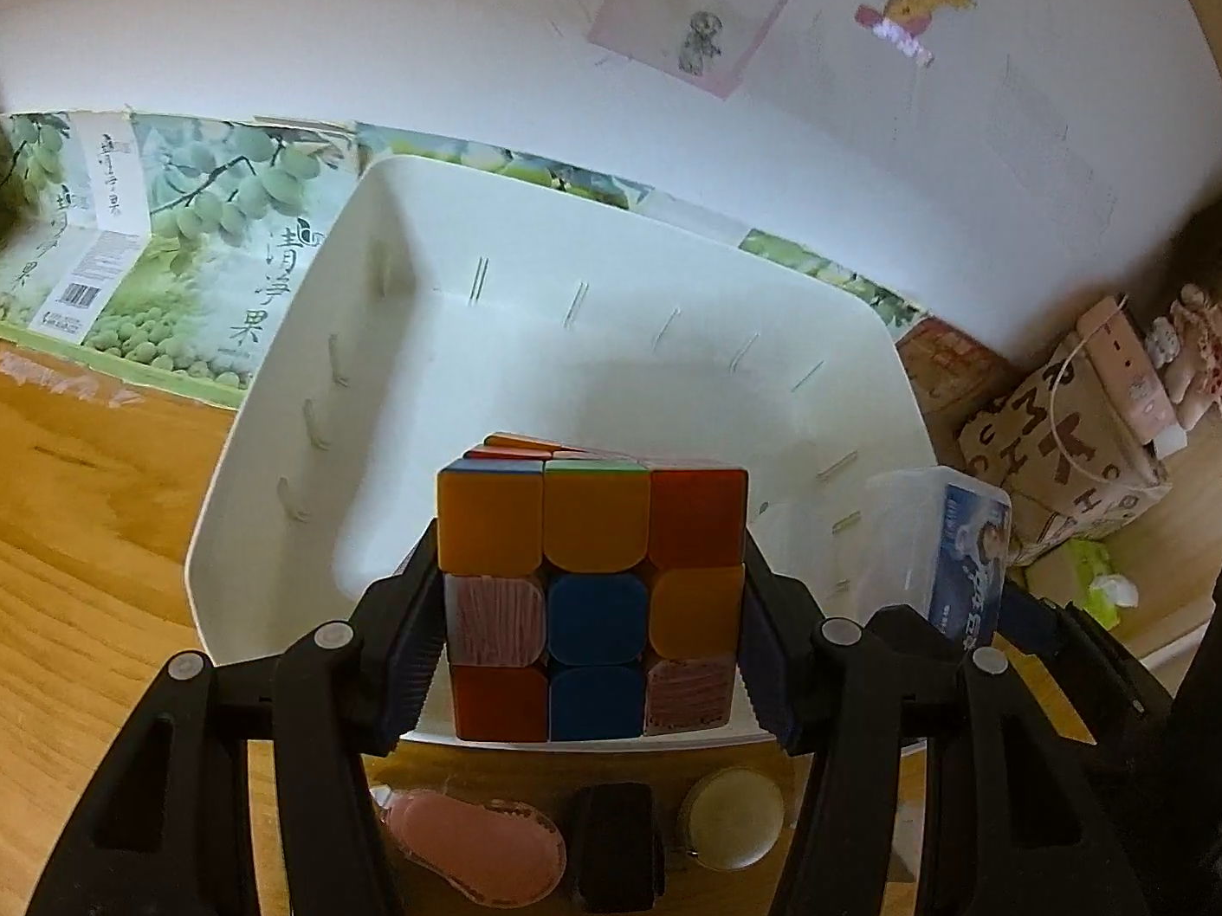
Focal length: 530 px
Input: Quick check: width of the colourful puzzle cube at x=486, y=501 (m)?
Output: Probably around 0.017 m.
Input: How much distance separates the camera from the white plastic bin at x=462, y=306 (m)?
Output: It's roughly 0.304 m from the lens.
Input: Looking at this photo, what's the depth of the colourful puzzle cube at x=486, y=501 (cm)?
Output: Around 8.3 cm.
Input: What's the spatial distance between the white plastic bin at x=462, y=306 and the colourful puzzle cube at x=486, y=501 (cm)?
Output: My estimate is 23.8 cm.
